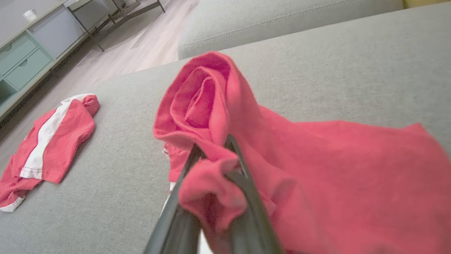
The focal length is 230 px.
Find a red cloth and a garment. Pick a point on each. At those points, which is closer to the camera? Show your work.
Red cloth: at (371, 208), depth: about 14.7 cm
Garment: at (41, 159), depth: about 38.2 cm
Comparison: 14.7 < 38.2
Closer: red cloth
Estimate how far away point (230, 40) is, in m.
0.578
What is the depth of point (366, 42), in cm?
28.2
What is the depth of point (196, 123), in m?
0.109
